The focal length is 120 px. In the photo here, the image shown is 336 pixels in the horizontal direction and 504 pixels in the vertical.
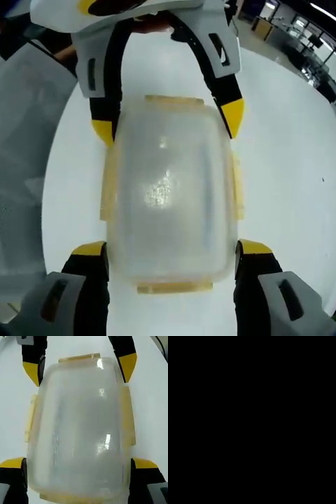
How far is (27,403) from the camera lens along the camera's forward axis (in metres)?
0.23

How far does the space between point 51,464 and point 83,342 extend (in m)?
0.30

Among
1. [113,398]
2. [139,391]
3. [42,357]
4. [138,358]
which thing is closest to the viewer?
[42,357]

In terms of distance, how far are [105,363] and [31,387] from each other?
0.589 feet

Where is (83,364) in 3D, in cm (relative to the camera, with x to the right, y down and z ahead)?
(-0.1, -8.8, 17.1)

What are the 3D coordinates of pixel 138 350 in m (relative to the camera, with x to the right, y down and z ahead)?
(0.131, -0.159, 0.216)

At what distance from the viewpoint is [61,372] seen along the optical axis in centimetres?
17.3

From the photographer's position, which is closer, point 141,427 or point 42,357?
point 42,357

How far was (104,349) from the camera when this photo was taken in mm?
238

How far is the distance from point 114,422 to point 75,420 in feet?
0.17

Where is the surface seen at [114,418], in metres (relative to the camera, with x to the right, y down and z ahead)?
(0.038, -0.001, 0.144)

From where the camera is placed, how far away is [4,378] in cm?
30.2

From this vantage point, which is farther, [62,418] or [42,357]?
[62,418]

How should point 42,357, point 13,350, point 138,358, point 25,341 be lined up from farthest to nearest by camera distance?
point 13,350
point 138,358
point 42,357
point 25,341

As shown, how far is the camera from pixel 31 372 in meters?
0.13

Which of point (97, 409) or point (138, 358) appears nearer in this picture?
point (97, 409)

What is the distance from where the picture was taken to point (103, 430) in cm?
14.4

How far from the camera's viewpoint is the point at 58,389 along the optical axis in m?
0.17

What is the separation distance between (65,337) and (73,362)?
0.21 metres

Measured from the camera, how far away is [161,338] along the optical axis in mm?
1189

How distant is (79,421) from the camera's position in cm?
15.5

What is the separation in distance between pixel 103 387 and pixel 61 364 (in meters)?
0.08

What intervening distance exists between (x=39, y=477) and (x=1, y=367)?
17.27 inches
